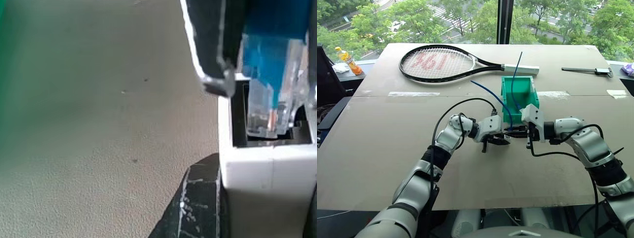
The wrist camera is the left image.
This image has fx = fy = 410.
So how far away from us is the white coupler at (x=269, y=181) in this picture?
Maybe 71 millimeters.
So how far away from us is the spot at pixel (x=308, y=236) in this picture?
Maybe 79 millimeters.
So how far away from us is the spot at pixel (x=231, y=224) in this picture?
Maybe 84 millimeters.
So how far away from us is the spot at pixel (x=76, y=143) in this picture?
Maybe 115 millimeters.
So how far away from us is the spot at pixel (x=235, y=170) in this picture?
Maybe 70 millimeters.
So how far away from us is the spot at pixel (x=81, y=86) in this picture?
Maybe 128 millimeters.
